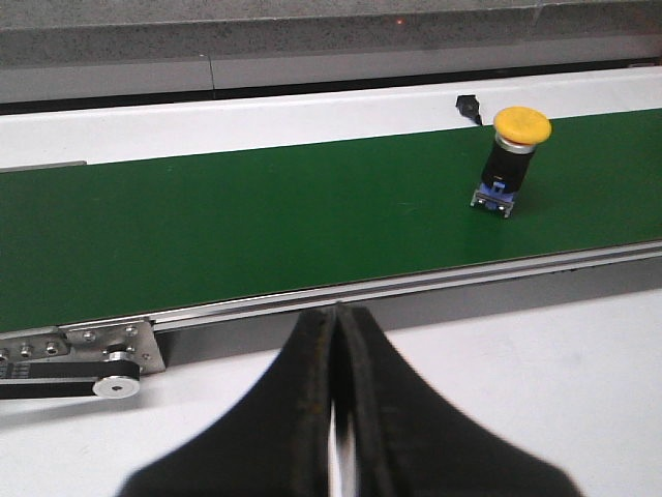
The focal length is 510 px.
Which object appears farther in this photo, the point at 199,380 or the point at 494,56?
the point at 494,56

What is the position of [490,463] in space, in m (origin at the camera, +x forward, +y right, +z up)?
(0.062, 0.019, -0.029)

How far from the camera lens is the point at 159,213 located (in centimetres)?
37.5

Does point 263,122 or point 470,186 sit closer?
point 470,186

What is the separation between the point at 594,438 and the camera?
1.133ft

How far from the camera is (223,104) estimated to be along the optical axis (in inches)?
23.10

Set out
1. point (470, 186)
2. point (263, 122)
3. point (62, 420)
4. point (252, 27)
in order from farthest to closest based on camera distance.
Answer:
1. point (263, 122)
2. point (252, 27)
3. point (470, 186)
4. point (62, 420)

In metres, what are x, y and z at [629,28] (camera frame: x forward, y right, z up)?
(0.622, 0.362, 0.240)

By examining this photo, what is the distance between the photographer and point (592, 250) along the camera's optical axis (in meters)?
0.368

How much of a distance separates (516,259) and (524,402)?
3.98 inches

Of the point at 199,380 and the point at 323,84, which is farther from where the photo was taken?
the point at 323,84

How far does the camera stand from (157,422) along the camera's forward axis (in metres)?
0.342

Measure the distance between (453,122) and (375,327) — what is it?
0.513 meters

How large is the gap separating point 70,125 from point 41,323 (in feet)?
1.006

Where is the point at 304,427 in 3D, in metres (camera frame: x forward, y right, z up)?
(0.071, -0.004, -0.028)

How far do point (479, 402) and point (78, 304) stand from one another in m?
0.277

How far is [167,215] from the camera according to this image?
375mm

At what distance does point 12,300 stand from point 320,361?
0.303 m

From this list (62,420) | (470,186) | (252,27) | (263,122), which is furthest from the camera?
(263,122)

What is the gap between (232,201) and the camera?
1.269 ft

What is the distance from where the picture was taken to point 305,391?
80mm

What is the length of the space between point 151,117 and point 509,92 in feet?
1.392

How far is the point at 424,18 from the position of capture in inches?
21.90
